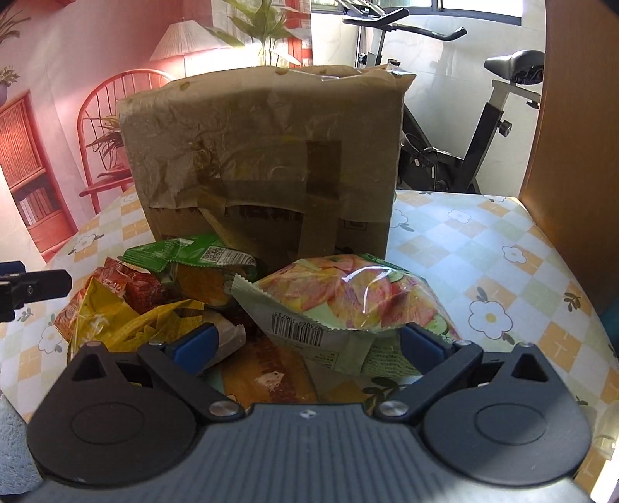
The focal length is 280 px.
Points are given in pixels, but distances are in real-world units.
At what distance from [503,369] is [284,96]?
0.699ft

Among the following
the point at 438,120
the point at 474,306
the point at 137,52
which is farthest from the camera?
the point at 438,120

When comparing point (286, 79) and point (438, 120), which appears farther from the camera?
point (438, 120)

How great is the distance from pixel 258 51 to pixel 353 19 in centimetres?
36.0

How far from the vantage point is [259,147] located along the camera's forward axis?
0.228m

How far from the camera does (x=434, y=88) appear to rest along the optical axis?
1.125 metres

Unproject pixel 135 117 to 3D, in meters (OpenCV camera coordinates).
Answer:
(-0.179, -0.140, 0.234)

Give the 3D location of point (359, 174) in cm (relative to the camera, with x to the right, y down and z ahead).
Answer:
(4.1, -6.4, 22.4)

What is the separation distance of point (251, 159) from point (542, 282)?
1.272ft

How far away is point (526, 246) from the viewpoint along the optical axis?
35.4 cm

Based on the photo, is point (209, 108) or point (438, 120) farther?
point (438, 120)

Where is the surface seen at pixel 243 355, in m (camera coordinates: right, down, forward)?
(-0.058, 0.090, 0.239)

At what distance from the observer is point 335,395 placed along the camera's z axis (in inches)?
8.37

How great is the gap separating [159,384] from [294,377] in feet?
0.567

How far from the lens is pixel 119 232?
45.3 centimetres

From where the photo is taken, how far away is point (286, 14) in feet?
2.608

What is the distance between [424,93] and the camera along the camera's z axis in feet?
3.918

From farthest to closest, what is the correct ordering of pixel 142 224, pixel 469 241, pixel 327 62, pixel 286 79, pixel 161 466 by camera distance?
1. pixel 327 62
2. pixel 142 224
3. pixel 469 241
4. pixel 286 79
5. pixel 161 466

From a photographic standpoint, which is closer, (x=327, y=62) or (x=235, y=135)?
(x=235, y=135)

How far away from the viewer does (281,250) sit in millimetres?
289

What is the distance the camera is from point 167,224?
31.8 centimetres

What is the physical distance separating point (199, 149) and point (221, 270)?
11.8 cm

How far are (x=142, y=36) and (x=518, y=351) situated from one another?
106.8 cm
